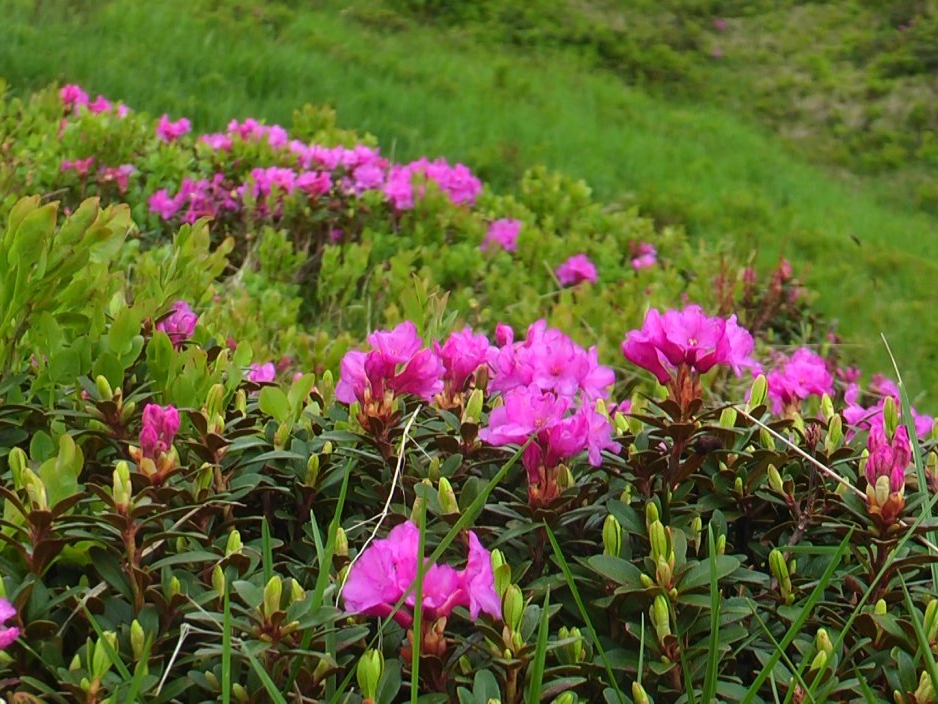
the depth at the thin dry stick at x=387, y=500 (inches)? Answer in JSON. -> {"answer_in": 22.1}
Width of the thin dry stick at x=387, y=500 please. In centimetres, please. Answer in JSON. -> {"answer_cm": 0.2}
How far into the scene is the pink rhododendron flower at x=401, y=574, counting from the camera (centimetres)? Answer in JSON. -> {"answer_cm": 50.1}
